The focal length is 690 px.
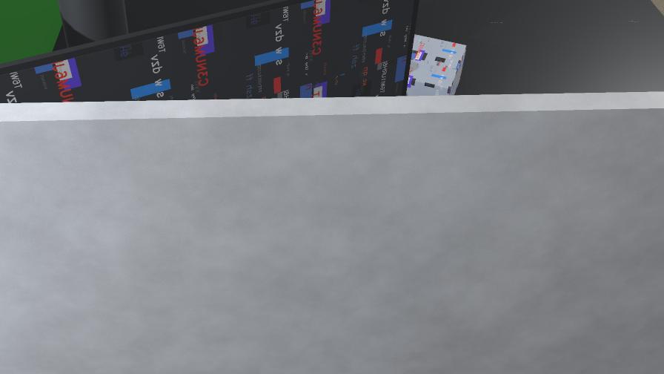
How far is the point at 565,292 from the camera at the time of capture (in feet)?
2.103

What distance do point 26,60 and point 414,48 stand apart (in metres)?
0.912

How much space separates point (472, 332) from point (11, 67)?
53.8 centimetres

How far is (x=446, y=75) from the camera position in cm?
139.8

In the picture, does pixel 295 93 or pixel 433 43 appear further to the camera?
pixel 433 43

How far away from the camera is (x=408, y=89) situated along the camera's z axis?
55.00 inches

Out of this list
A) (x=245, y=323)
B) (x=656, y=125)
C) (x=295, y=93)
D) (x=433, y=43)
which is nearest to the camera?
(x=656, y=125)

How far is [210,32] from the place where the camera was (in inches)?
31.65

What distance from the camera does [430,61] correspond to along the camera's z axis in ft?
4.703

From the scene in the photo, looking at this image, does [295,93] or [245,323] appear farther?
[295,93]

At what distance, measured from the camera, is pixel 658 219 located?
58.0 centimetres

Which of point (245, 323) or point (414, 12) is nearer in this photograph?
point (245, 323)

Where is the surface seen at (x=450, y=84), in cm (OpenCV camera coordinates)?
(23.7, -20.3, 137.5)

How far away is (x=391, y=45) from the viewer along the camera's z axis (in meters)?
0.966

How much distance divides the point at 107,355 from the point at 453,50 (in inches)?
41.15

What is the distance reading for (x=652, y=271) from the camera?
0.630 m

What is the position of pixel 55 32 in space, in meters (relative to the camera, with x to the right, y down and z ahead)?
(-0.636, -0.355, 1.586)

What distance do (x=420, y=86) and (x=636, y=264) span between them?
32.05 inches

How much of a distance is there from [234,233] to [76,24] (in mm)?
513

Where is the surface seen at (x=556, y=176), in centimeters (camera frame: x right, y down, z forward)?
(17.4, -0.8, 53.5)

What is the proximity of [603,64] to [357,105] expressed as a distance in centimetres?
130.9

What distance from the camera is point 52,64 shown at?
730 mm

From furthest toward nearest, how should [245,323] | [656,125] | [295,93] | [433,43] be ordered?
[433,43] → [295,93] → [245,323] → [656,125]
